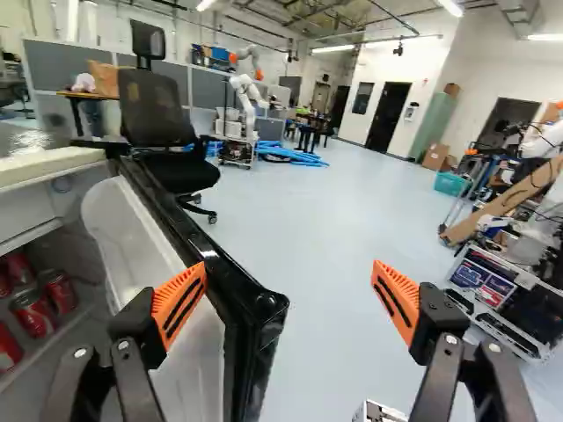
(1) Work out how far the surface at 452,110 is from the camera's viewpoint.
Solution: The camera is 19 ft from the surface at 452,110.
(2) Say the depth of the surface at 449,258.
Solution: That's 6 ft.
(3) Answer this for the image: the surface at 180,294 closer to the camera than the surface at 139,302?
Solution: No.
